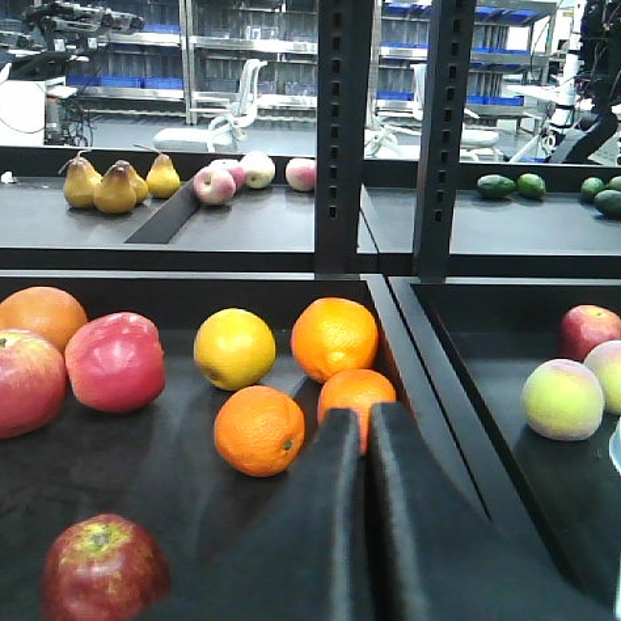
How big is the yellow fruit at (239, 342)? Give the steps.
True size ≈ 8.1 cm
Endpoints: (205, 377), (263, 319)
Size in the image = √((263 − 205)² + (377 − 319)²) = 82 px
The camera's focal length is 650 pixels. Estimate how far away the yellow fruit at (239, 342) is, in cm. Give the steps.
Depth = focal length × true size ÷ size in the image = 650 × 8.1 ÷ 82 = 64.2 cm
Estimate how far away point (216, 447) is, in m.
0.54
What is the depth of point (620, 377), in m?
0.66
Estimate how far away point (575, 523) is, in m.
0.52
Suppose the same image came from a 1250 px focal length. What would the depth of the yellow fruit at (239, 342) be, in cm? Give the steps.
Depth = focal length × true size ÷ size in the image = 1250 × 8.1 ÷ 82 = 123.5 cm
